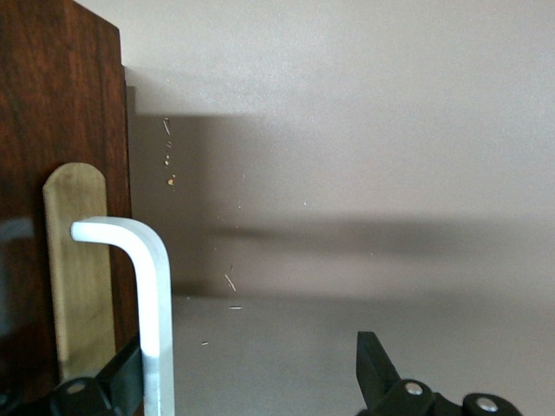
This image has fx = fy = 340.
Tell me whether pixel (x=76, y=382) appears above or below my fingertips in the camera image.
below

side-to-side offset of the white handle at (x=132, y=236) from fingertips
4.4 centimetres left

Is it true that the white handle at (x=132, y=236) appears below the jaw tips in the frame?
no

